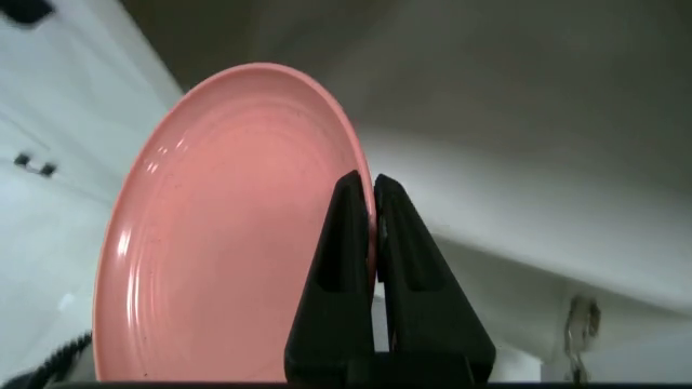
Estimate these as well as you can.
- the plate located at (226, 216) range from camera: 0.169 m
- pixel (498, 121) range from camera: 0.310 m
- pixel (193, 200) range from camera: 0.181 m
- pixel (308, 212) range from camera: 0.143 m
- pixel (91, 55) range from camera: 0.216 m
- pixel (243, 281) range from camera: 0.158 m
